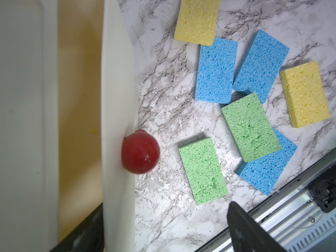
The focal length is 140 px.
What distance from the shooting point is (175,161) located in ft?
0.97

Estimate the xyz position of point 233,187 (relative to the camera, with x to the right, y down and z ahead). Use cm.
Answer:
(14.2, 12.6, 30.7)

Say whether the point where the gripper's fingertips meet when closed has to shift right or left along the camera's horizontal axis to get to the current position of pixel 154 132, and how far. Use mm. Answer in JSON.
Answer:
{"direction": "left", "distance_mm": 26}

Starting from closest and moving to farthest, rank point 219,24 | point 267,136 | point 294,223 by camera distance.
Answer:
point 267,136, point 219,24, point 294,223

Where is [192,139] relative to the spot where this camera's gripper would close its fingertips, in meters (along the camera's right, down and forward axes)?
(0.052, -0.025, 0.202)

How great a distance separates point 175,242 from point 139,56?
37.4cm

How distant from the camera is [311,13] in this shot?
309 mm

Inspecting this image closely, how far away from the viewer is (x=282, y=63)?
12.12 inches

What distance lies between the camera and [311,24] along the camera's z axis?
31.0 cm

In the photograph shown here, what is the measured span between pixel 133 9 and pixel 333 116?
1.587ft

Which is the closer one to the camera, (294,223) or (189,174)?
(189,174)

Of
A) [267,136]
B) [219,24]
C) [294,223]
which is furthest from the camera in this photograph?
[294,223]

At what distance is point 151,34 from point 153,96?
0.12 metres

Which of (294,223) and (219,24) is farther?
(294,223)

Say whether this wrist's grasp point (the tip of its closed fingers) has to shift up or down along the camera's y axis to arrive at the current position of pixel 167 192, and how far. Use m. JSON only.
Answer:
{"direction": "down", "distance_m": 0.080}

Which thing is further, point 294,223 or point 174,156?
point 294,223

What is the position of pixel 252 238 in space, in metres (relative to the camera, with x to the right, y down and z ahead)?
(0.037, 0.046, 0.061)

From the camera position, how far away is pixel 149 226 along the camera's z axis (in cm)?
29.5

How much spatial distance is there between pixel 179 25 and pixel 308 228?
495mm

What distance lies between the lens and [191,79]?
29.3 cm

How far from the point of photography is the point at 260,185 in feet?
0.97

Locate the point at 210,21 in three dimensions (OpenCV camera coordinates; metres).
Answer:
(0.080, -0.185, 0.271)

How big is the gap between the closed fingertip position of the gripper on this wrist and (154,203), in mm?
226

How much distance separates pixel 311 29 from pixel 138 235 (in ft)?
1.82

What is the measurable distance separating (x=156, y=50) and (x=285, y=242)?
483 millimetres

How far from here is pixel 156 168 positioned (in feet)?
0.96

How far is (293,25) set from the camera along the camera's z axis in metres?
0.31
